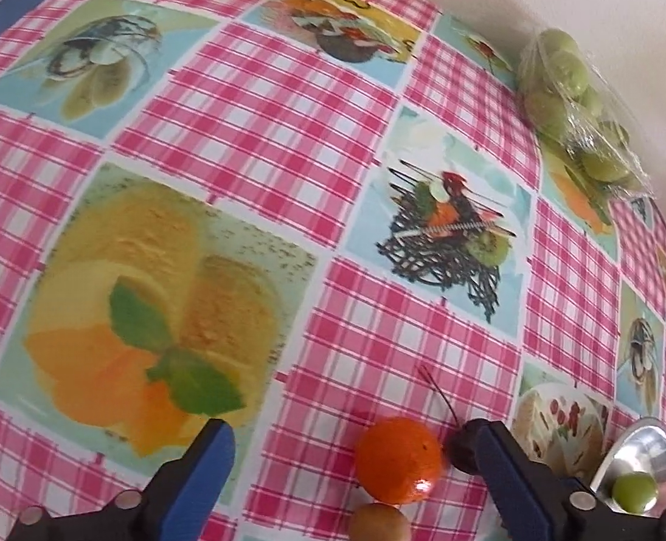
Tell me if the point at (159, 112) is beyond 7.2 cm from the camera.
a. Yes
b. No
a

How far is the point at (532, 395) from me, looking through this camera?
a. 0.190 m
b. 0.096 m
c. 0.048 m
a

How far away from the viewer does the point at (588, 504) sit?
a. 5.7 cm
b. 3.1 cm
a

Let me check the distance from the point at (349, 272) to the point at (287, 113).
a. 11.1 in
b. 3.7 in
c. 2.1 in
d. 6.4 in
b

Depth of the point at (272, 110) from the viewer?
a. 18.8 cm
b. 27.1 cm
a

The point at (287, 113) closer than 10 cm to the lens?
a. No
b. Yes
a

